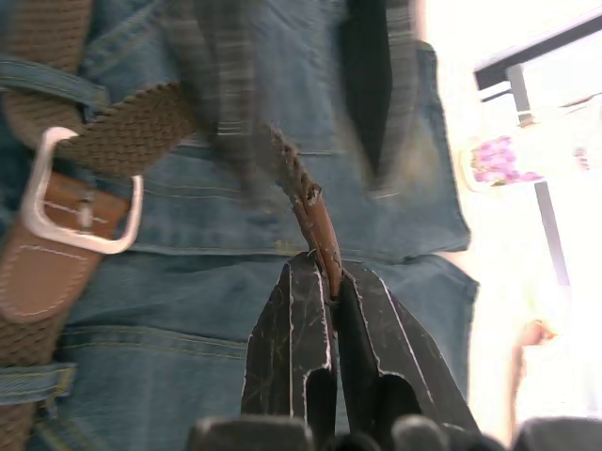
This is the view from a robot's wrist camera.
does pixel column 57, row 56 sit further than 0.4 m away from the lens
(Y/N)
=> N
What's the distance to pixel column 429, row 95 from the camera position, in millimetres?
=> approx. 449 mm
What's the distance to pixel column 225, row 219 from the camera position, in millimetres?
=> approx. 224 mm
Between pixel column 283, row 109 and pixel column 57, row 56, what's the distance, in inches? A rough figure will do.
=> approx. 6 in
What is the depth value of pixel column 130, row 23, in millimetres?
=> approx. 203 mm
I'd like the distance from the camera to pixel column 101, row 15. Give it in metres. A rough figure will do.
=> approx. 0.19 m
